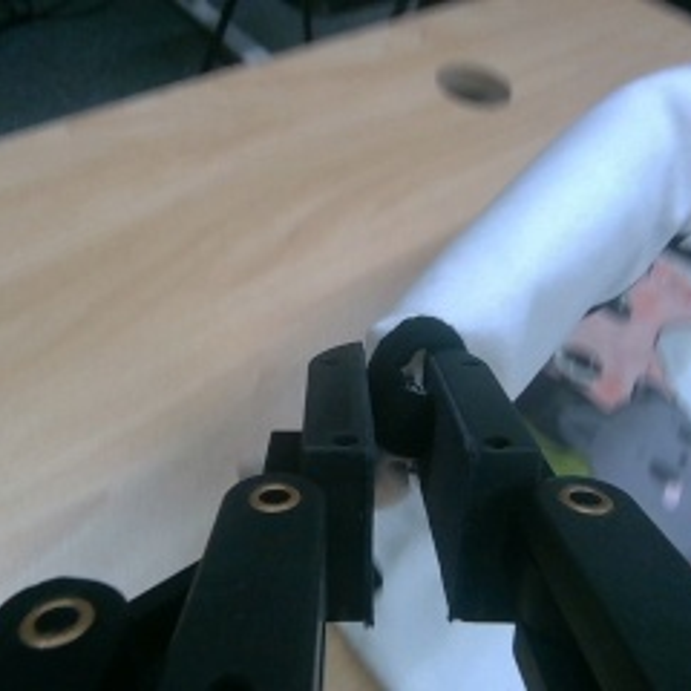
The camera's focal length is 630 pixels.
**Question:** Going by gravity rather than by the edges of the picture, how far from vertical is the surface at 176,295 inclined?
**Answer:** 90°

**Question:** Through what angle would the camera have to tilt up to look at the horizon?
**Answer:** 51°

